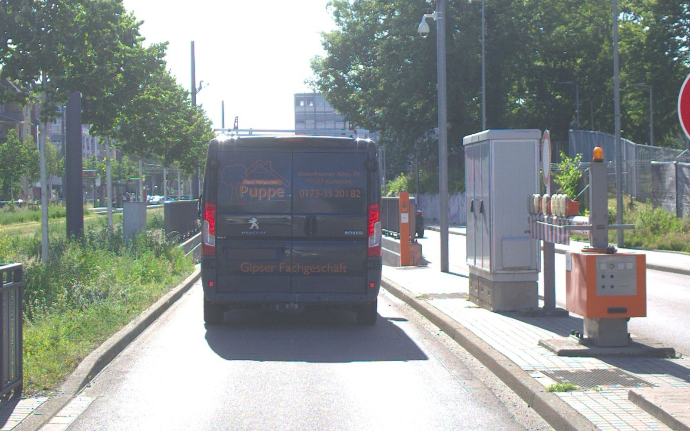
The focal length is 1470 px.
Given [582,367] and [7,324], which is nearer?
[7,324]

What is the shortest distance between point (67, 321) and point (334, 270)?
3.45m

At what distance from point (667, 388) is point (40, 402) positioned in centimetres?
421

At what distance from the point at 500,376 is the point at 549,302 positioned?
18.4 ft

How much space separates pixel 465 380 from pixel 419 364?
126 centimetres

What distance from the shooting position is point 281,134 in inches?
621

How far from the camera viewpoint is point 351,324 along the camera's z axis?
1691 cm

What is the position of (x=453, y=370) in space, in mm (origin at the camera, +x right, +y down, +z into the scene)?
(905, 1289, 12370)

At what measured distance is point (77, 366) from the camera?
11.8 meters

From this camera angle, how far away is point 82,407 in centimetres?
1005

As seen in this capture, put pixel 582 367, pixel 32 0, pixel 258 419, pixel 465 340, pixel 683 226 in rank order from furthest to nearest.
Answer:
pixel 683 226
pixel 32 0
pixel 465 340
pixel 582 367
pixel 258 419

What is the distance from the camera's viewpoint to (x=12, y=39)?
23376mm

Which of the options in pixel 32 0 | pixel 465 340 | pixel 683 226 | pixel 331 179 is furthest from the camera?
pixel 683 226

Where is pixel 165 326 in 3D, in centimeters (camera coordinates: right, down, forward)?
(-196, 120, 1604)

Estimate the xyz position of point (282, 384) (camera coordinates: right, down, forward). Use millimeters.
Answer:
(-486, 1299, 11362)

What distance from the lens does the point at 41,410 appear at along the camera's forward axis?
9732mm

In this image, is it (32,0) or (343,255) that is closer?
(343,255)

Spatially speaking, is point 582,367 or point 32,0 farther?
point 32,0

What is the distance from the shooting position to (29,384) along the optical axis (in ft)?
34.8

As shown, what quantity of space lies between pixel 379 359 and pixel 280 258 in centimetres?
287

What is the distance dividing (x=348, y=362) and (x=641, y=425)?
446cm

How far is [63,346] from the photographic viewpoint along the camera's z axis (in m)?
12.8

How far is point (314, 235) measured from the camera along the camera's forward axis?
15.8 m
